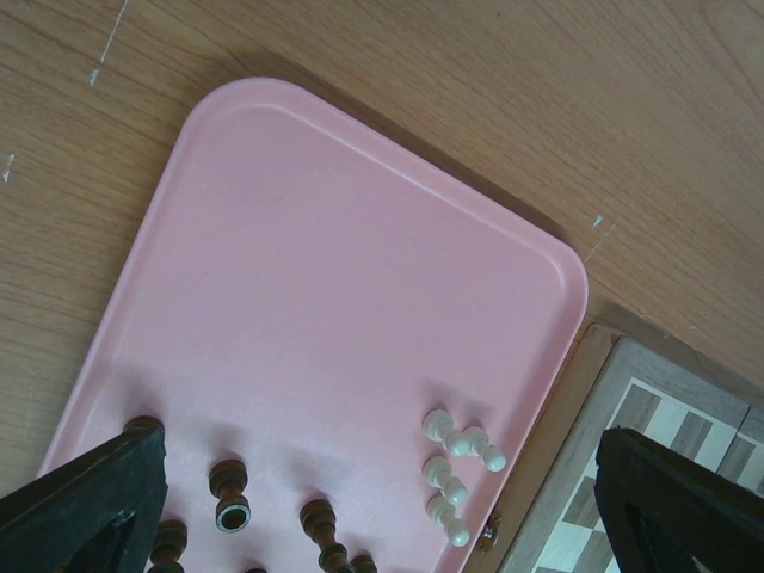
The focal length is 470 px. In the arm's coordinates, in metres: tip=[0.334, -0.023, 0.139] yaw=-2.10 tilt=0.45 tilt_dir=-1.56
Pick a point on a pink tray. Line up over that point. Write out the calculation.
Pink tray: pixel (319, 291)
Going straight down, the gripper lands at: (275, 313)
Error right in the image ≈ 0.021 m
Error up in the image ≈ 0.009 m
Image right, in the arm's axes = (cos(yaw), sin(yaw)) = (cos(-2.10), sin(-2.10)) = (-0.505, -0.863)
Image up, in the arm's axes = (-sin(yaw), cos(yaw)) = (0.863, -0.505)
Move = error right * image right + error up * image up = 0.021 * (-0.505, -0.863) + 0.009 * (0.863, -0.505) = (-0.003, -0.023) m
Target = tip + move = (0.334, -0.023) + (-0.003, -0.023) = (0.331, -0.046) m
Distance to move = sqrt((-0.003)^2 + (-0.023)^2) = 0.023 m
Lined up already (within 0.02 m)? 0.023 >= 0.02, so no
